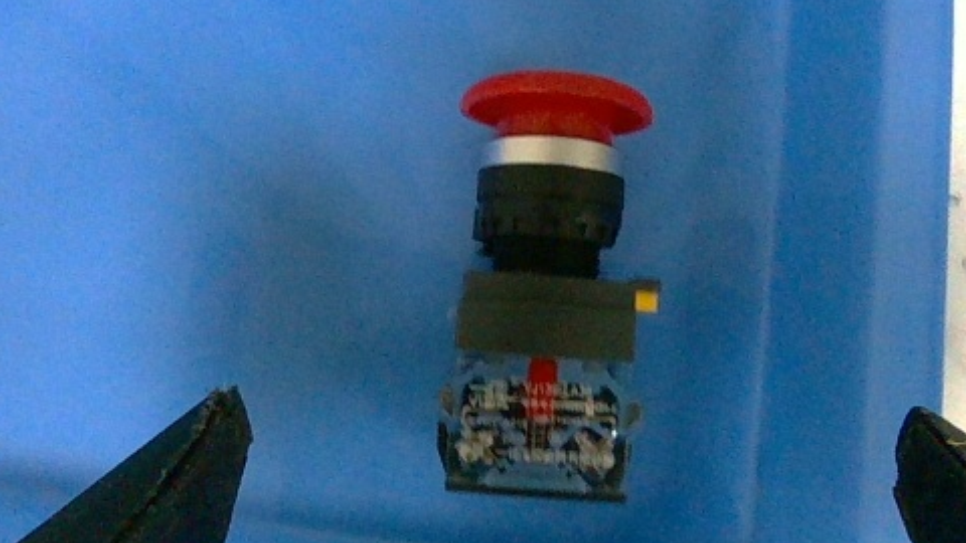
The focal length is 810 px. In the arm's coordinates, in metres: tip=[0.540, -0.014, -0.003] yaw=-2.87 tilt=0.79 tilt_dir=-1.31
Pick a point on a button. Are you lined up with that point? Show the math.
Button: at (548, 302)
Spot straight below the gripper: (528, 414)
Error right in the image ≈ 0.002 m
Error up in the image ≈ 0.020 m
Image right, in the arm's axes = (cos(yaw), sin(yaw)) = (cos(-2.87), sin(-2.87)) = (-0.963, -0.268)
Image up, in the arm's axes = (-sin(yaw), cos(yaw)) = (0.268, -0.963)
Move = error right × image right + error up × image up = 0.002 × (-0.963, -0.268) + 0.020 × (0.268, -0.963) = (0.003, -0.020) m
Goal = tip + move = (0.540, -0.014) + (0.003, -0.020) = (0.543, -0.034) m
Distance to move = √(0.003² + (-0.020)²) = 0.02022 m
Lined up (within 0.02 m)? 0.02022 ≥ 0.02, so no
